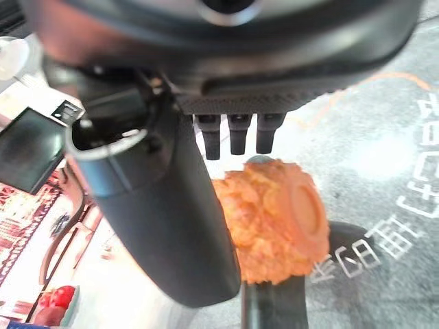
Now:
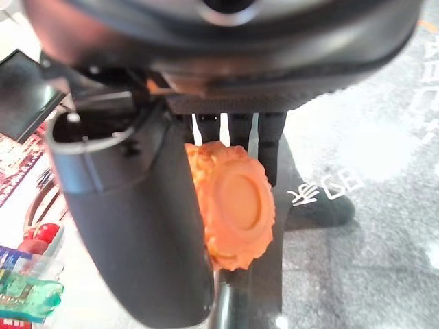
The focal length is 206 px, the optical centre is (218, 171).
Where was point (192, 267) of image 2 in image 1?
on the gripper
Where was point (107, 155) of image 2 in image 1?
moved
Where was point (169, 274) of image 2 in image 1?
on the gripper
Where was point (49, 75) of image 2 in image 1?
on the gripper
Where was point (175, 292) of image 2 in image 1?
on the gripper
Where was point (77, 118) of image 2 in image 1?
on the gripper
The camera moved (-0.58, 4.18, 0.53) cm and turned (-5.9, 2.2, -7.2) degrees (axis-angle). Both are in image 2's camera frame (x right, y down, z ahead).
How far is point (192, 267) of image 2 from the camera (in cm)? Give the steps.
Match in image 1: it moves with the camera, so can't triangulate
Depth by eye ≈ 6.5 cm
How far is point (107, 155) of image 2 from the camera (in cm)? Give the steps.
Match in image 1: it moved, so can't triangulate
Depth by eye ≈ 4.0 cm
